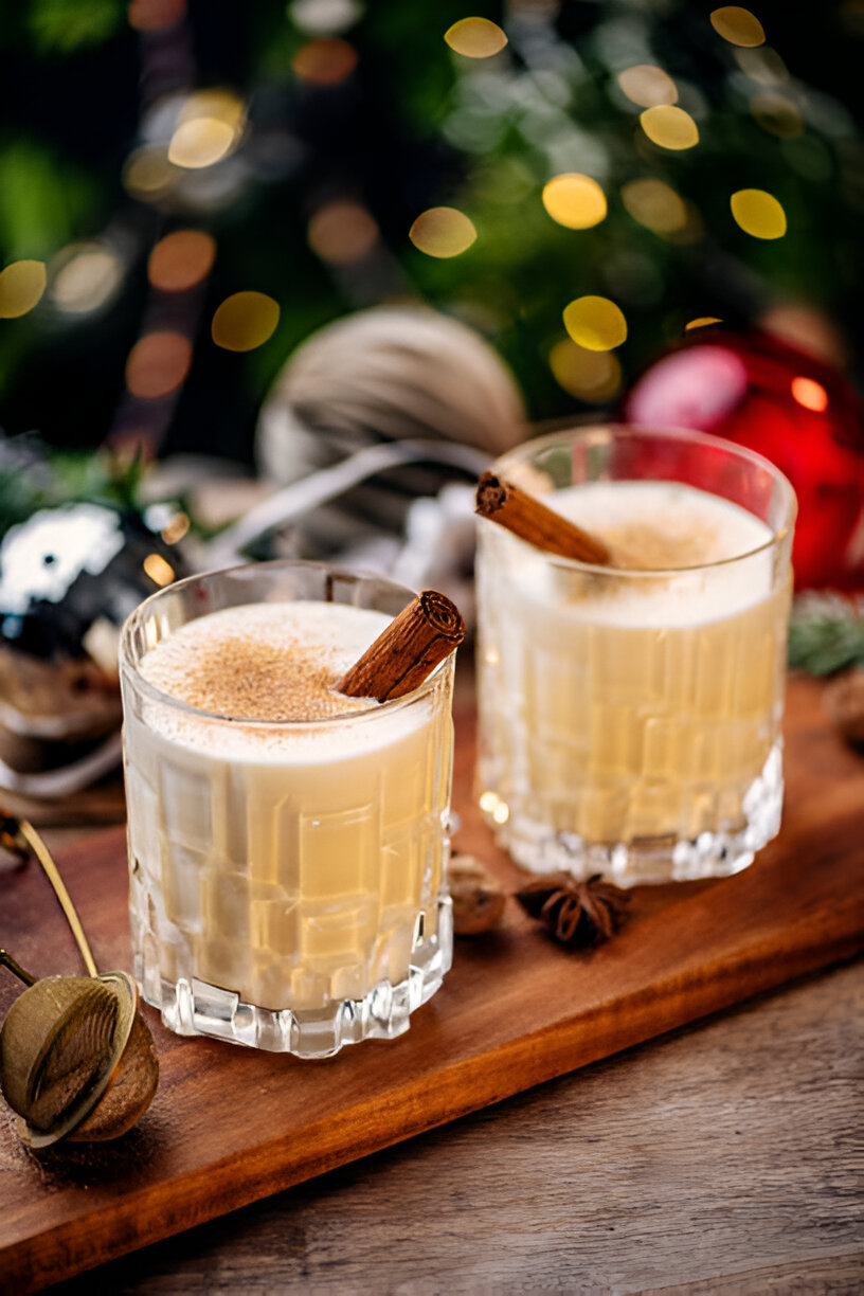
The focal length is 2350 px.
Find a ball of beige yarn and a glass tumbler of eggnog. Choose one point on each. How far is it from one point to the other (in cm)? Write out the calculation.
Ball of beige yarn: at (387, 392), depth: about 77.6 cm
Glass tumbler of eggnog: at (284, 811), depth: about 54.8 cm
Offset across the image: about 12.4 cm
Depth offset = 77.6 - 54.8 = 22.8 cm
Total distance = sqrt(offset across the image^2 + depth offset^2) = sqrt(12.4^2 + 22.8^2) = 26.0 cm
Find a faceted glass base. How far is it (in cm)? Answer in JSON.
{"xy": [301, 1027], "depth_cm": 57.4}
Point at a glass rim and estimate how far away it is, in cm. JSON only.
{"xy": [251, 719], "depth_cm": 53.9}
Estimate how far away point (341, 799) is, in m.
0.550
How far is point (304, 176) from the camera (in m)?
0.879
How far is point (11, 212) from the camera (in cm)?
83.1
